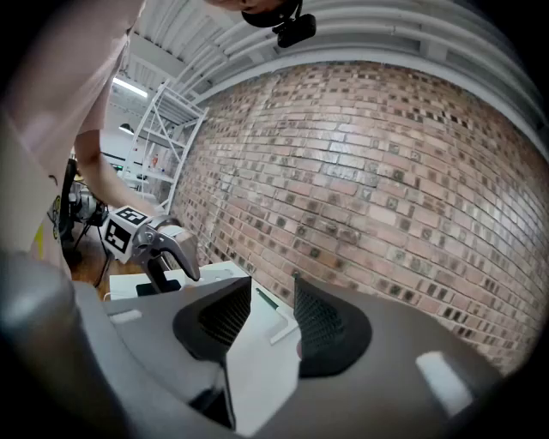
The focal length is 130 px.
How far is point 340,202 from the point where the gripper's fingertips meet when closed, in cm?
46.5

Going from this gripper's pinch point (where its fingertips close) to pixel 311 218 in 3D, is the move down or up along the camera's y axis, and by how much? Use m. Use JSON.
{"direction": "up", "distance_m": 0.050}

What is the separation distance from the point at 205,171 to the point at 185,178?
0.401 meters

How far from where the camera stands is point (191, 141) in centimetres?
117.7

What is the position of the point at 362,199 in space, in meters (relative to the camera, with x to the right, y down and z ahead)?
(0.333, -0.068, 0.433)

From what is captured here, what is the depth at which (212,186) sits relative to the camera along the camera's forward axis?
89.8 centimetres

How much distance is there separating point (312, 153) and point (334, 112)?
25.1cm

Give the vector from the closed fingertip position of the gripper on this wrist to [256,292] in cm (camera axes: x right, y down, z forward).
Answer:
(-7.4, 28.2, 41.6)

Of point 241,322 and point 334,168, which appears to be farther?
point 334,168

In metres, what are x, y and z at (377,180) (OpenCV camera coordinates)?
(0.396, -0.141, 0.408)

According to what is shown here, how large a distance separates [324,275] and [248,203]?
1.687 feet

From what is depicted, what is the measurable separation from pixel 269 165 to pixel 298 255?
473 mm

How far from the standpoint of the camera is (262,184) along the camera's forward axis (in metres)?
0.662

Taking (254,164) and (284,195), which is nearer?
(284,195)

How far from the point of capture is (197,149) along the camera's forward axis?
1.105 m

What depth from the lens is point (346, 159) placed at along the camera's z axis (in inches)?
18.48

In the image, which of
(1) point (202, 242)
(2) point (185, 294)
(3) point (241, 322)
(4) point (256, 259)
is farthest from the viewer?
(1) point (202, 242)

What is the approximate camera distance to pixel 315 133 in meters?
0.536

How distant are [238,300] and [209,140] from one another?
132.2cm

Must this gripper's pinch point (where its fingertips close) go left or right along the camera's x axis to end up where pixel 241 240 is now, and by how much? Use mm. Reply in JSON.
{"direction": "left", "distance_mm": 176}

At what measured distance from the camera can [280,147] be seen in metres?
0.624

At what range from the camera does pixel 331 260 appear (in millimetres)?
467

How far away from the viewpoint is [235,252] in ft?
2.357

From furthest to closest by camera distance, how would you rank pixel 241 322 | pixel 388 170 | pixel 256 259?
pixel 256 259
pixel 388 170
pixel 241 322

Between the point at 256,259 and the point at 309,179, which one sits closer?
the point at 309,179

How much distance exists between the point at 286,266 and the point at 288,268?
0.014 metres

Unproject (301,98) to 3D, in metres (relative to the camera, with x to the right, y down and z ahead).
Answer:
(0.156, -0.684, 0.577)
